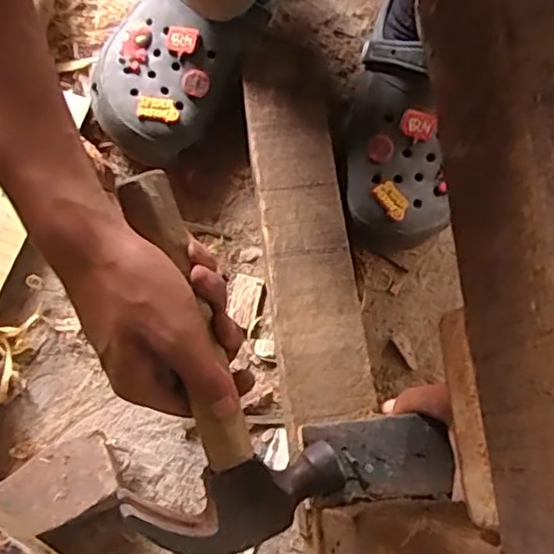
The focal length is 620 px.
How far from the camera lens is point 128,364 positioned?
11.96 inches

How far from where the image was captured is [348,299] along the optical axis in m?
0.453

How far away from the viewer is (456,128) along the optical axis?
0.507ft

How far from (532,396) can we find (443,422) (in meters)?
0.294

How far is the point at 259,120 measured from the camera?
487mm

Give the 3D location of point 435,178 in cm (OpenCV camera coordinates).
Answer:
(12.4, -7.7, 49.0)

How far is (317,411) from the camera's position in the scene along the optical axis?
42.7 centimetres

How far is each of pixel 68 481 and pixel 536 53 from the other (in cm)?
37.6

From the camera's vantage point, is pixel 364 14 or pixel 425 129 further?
pixel 364 14

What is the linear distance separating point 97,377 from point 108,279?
0.186 meters

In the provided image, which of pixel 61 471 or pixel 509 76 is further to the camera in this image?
pixel 61 471

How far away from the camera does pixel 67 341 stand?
0.464 meters

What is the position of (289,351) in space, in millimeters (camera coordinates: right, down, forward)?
(9, 53, 436)

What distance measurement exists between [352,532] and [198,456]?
187mm

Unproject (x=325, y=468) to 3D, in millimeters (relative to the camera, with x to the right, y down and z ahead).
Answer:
(29, 114, 366)

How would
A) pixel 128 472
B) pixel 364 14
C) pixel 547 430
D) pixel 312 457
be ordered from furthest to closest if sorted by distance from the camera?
1. pixel 364 14
2. pixel 128 472
3. pixel 312 457
4. pixel 547 430

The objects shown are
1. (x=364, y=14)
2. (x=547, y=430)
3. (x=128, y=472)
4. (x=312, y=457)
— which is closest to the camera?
(x=547, y=430)

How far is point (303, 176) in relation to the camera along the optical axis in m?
0.477

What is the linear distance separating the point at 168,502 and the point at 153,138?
0.273 meters

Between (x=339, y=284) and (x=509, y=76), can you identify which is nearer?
(x=509, y=76)

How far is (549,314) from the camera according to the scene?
11.6cm

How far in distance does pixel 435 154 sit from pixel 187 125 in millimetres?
197

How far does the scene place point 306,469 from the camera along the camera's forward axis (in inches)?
14.39
